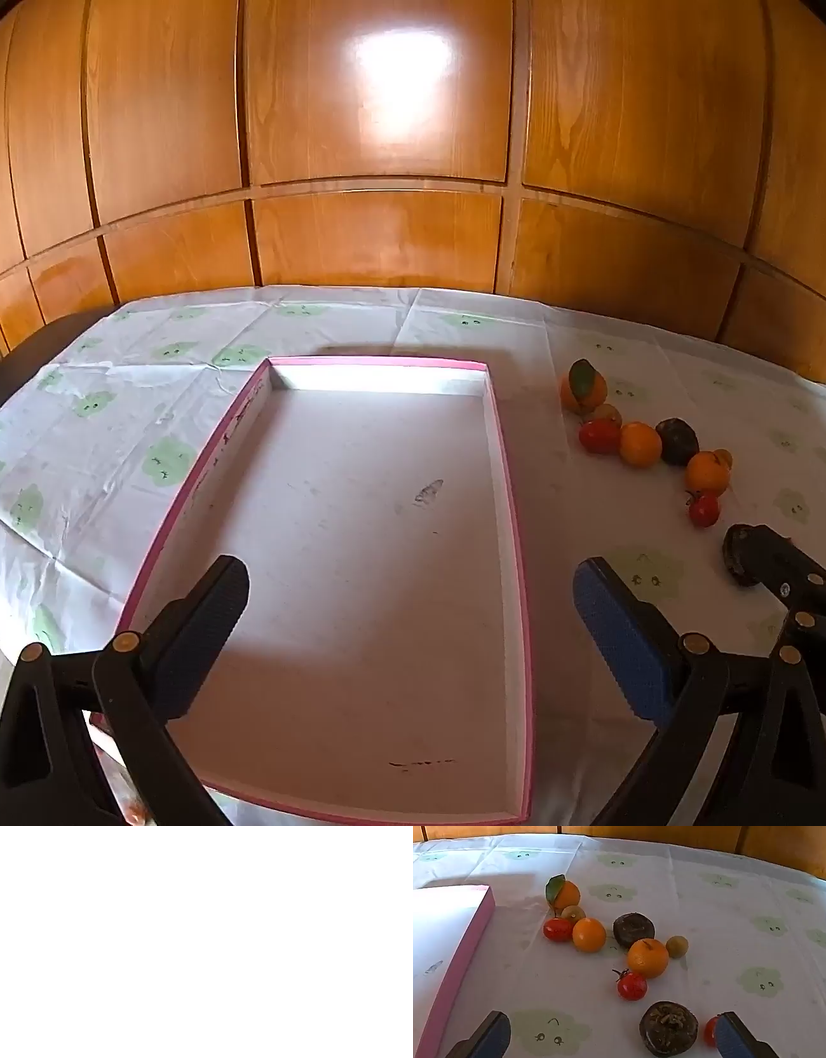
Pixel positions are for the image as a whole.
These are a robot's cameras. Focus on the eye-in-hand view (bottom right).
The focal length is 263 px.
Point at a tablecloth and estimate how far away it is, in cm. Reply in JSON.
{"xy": [766, 912], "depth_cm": 36.3}
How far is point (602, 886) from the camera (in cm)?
37.3
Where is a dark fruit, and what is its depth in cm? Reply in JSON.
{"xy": [669, 1033], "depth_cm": 19.0}
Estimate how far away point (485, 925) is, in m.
0.29
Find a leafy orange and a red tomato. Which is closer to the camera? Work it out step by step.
Leafy orange: at (567, 893), depth ~ 30.2 cm
Red tomato: at (631, 986), depth ~ 22.8 cm
Comparison: 22.8 < 30.2
Closer: red tomato
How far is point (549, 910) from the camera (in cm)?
32.2
